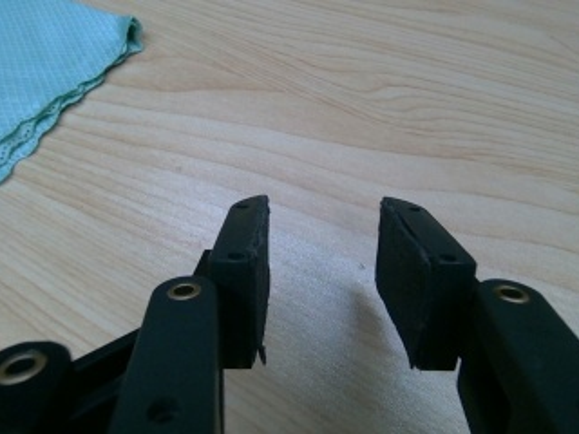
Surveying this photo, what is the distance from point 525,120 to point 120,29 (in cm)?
18.4

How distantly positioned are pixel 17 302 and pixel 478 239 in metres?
0.145

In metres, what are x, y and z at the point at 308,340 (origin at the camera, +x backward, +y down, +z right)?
(-0.111, 0.035, 0.005)

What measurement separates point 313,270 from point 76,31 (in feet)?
0.549

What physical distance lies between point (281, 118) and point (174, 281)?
0.101 metres

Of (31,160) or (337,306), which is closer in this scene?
(337,306)

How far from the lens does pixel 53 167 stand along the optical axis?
0.145 metres

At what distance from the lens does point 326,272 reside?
12.2 centimetres

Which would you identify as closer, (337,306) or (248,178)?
(337,306)

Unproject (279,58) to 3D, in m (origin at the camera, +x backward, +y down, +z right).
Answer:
(-0.180, -0.072, -0.004)

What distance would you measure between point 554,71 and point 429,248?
15.7 cm

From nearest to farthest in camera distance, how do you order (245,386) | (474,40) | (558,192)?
(245,386) < (558,192) < (474,40)

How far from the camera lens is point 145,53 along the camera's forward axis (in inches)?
7.18

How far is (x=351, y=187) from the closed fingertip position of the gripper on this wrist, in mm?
35

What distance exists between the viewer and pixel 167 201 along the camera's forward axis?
0.137 m

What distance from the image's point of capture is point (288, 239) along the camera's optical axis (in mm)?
129

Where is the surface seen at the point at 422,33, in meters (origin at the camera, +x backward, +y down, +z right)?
(-0.190, -0.089, 0.065)

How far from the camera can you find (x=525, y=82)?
17.1cm

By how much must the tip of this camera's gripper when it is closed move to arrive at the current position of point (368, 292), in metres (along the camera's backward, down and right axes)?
(-0.006, 0.016, 0.014)

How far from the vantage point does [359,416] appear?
0.100m

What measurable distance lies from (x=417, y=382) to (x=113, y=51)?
0.182 m

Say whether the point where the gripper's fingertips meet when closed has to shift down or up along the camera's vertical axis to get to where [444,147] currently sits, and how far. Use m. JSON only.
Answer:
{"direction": "up", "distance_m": 0.033}

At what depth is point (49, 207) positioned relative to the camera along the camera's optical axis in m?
0.136

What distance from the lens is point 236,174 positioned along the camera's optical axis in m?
0.143

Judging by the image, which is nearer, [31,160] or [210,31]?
[31,160]

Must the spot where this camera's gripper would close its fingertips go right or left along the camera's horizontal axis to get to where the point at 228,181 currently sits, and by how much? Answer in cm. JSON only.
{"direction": "left", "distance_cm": 3.1}

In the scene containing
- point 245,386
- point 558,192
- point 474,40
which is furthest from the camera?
point 474,40
